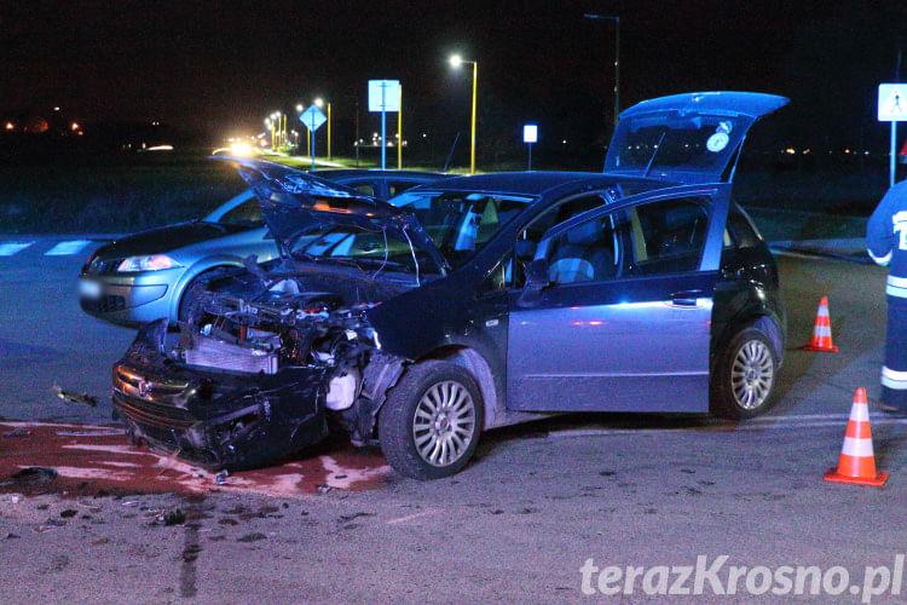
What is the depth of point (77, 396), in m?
6.840
